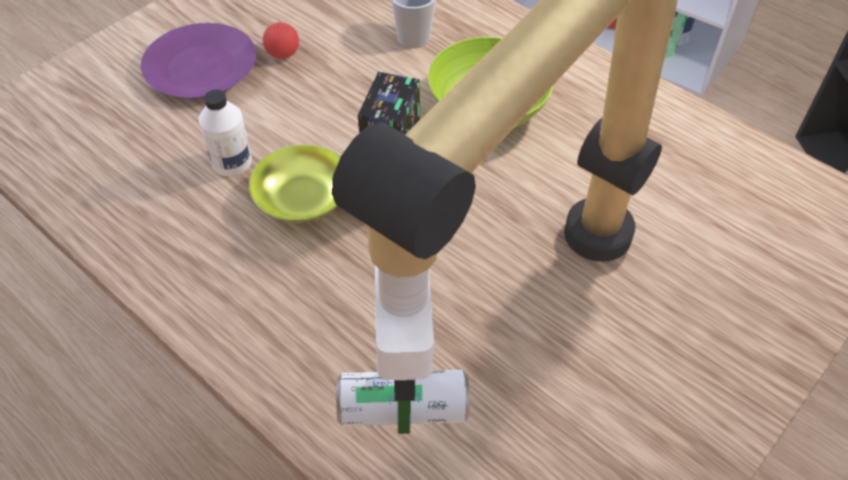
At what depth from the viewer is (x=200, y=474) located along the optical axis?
1660 mm

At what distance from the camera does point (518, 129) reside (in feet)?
4.33

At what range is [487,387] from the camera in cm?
103.9

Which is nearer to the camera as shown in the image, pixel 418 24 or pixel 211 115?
pixel 211 115

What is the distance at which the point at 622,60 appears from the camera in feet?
2.90

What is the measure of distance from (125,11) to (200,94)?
4.722 feet

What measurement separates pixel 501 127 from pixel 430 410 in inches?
12.95

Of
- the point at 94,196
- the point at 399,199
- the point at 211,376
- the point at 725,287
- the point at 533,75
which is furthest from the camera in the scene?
the point at 94,196

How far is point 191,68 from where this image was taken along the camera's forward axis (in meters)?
1.40

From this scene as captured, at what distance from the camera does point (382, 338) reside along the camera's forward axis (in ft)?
2.28

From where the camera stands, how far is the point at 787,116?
229.7cm

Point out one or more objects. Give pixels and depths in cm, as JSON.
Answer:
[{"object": "bottle", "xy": [224, 135], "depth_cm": 119.0}, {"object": "bowl", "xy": [295, 183], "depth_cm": 124.2}]

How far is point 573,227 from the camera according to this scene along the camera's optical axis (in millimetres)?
1152

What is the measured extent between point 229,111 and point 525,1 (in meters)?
1.63

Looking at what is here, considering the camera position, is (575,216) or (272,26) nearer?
(575,216)

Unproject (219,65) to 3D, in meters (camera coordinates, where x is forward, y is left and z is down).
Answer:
(1.406, 0.346, -0.295)

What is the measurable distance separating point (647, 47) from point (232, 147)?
626 mm

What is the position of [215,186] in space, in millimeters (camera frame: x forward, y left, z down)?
(1243, 312, -80)
